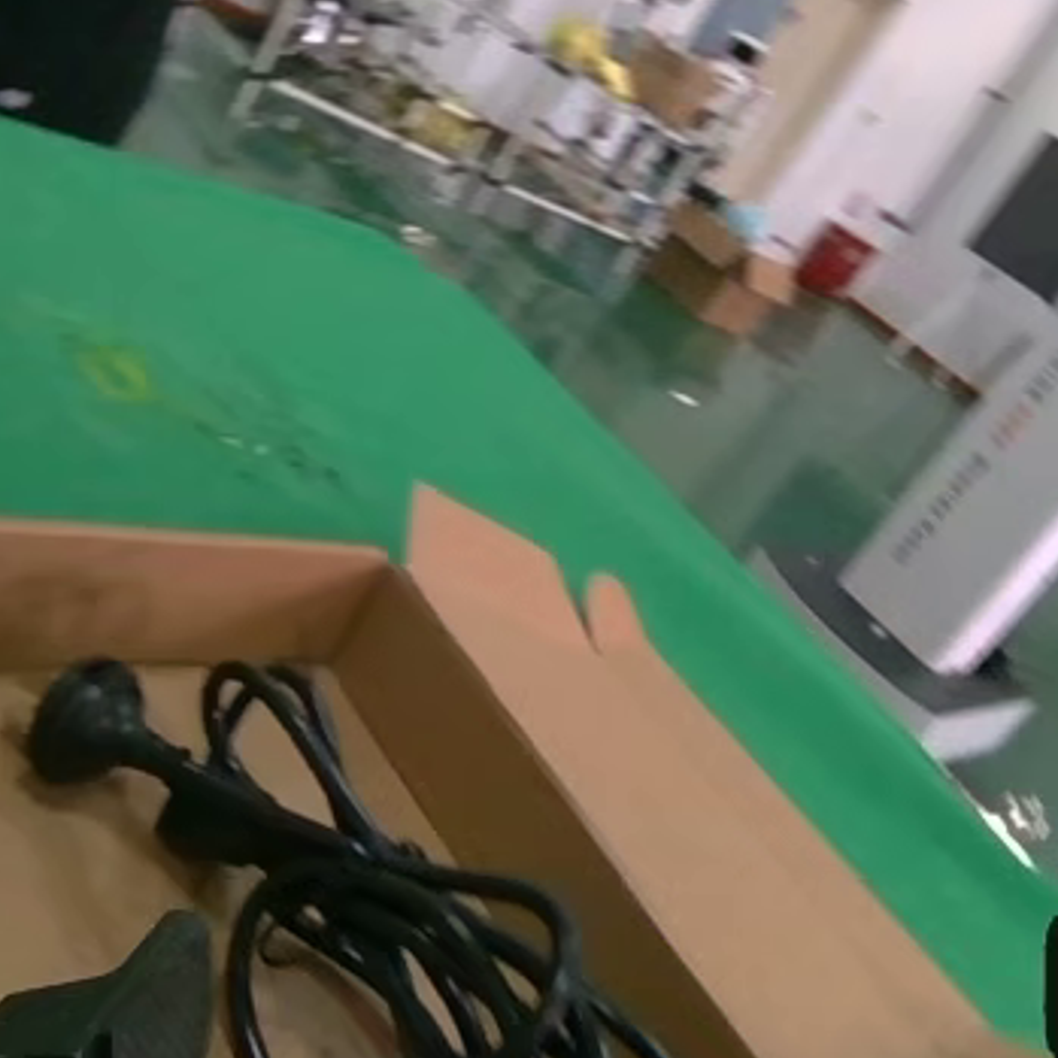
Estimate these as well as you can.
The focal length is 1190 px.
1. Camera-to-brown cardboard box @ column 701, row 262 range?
220.2 inches
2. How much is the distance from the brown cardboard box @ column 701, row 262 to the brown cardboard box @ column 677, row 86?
32.2 inches
